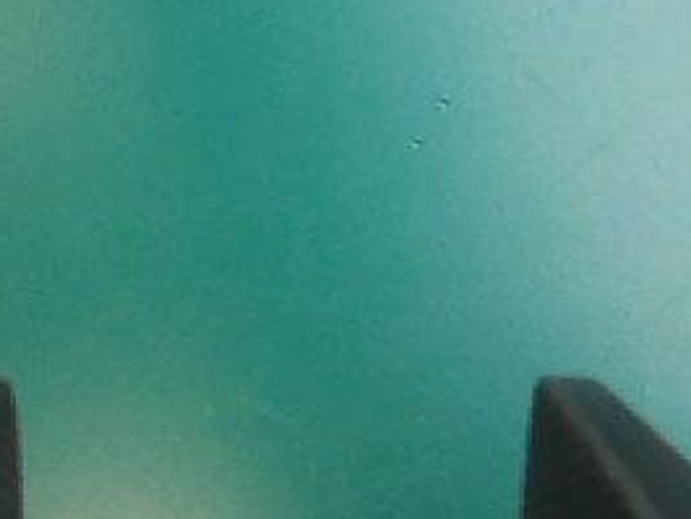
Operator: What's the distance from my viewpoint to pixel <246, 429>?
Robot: approximately 35 centimetres
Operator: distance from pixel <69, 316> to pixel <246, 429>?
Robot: approximately 6 centimetres
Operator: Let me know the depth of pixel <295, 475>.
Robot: approximately 35 centimetres
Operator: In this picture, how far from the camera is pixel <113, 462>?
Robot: approximately 36 centimetres
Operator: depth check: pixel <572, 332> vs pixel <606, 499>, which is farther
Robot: pixel <572, 332>
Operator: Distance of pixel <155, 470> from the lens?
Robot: approximately 35 centimetres
